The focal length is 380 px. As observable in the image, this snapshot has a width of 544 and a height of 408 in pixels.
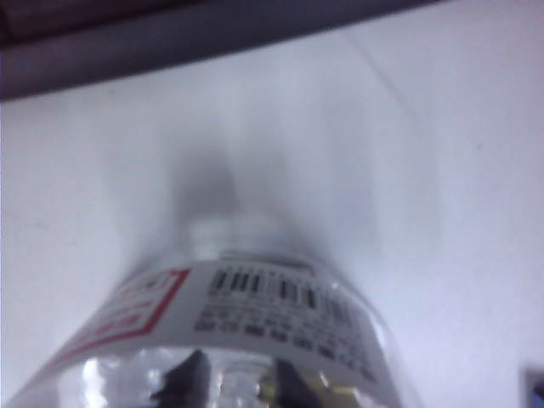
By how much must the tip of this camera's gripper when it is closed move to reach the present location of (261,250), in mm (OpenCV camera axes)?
(4, -26, 9)

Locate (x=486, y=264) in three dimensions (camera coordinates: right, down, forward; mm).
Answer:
(55, 16, 103)

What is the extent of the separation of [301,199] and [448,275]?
0.045 metres

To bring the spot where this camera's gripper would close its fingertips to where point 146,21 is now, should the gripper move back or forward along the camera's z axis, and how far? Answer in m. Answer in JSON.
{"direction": "back", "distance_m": 0.017}

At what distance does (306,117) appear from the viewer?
3.75 inches

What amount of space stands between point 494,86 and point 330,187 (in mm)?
45

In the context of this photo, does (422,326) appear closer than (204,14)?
No

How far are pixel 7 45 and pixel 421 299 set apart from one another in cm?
11.4

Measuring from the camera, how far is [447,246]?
102mm

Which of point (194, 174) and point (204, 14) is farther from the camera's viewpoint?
point (194, 174)

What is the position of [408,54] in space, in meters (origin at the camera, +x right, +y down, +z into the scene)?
(0.030, -0.035, 0.091)

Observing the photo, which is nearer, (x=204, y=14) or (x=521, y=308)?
(x=204, y=14)

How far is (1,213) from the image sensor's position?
0.105m

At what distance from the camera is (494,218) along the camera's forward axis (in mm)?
100

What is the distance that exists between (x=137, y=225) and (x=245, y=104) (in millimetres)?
43

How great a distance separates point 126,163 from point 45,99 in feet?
0.081

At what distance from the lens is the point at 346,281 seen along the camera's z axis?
0.105 m

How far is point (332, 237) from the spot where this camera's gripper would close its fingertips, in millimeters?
38

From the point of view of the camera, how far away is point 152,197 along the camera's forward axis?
10.2cm

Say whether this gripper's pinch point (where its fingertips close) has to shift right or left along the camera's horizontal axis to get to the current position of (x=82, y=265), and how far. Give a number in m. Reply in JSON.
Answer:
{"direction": "left", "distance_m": 0.045}

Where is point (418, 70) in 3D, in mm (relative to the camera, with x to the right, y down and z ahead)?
(33, -32, 92)

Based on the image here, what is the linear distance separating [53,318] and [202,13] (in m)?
0.093

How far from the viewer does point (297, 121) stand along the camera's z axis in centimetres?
9.6

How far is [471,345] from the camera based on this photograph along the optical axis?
0.356 ft

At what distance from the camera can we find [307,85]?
0.093 m
